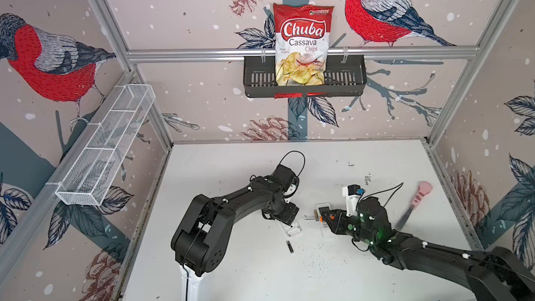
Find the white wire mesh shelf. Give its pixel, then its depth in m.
(87, 178), 0.718 m
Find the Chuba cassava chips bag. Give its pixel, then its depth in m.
(301, 33), 0.843 m
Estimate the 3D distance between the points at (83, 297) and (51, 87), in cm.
56.2
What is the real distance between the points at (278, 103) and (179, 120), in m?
0.440
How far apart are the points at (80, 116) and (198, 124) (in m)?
0.479
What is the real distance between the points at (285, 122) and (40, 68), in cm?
80.4
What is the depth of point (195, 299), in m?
0.581
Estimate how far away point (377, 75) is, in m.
1.043
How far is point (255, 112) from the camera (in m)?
1.181
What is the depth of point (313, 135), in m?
1.264
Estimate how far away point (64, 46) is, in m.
0.718
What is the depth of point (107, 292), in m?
0.858
